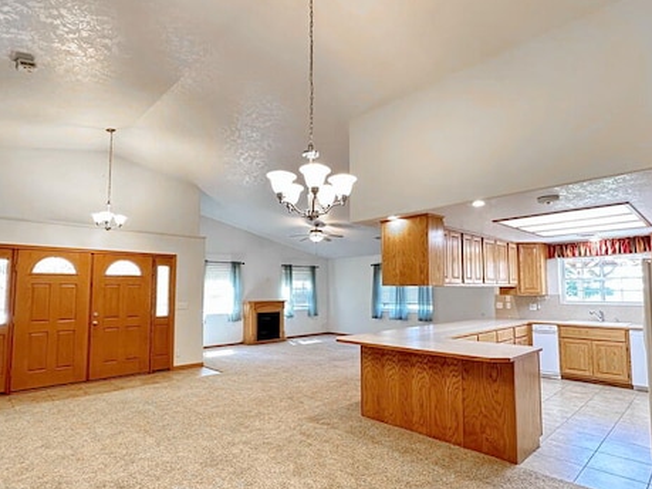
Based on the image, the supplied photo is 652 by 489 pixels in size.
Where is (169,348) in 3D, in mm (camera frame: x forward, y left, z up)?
(6957, 2725, -1847)

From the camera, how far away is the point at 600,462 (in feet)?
9.90

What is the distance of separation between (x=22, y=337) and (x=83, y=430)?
8.34 feet

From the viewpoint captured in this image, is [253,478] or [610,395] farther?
[610,395]

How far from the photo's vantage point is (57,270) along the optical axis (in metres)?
6.07

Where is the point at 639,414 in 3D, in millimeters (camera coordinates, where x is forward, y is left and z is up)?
(4117, -3419, -1852)

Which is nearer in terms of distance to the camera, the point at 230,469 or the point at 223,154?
the point at 230,469

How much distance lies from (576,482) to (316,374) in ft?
13.8

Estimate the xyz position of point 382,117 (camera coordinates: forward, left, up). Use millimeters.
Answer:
(4313, -618, 1351)

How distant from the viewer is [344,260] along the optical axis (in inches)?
472

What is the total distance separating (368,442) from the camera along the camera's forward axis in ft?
11.4

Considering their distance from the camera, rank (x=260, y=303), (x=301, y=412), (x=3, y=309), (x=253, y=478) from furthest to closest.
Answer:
1. (x=260, y=303)
2. (x=3, y=309)
3. (x=301, y=412)
4. (x=253, y=478)

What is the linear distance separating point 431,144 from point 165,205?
511cm

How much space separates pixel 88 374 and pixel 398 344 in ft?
16.8

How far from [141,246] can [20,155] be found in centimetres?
204

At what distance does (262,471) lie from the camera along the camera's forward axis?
2963 mm

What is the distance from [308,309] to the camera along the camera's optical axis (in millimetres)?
11795

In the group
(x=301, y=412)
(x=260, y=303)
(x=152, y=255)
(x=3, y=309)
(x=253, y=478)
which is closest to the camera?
(x=253, y=478)

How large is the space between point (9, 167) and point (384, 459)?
6.32 meters

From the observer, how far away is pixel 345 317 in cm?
1178

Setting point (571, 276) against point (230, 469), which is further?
point (571, 276)

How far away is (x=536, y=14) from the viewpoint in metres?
2.91

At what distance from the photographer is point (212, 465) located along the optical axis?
309cm
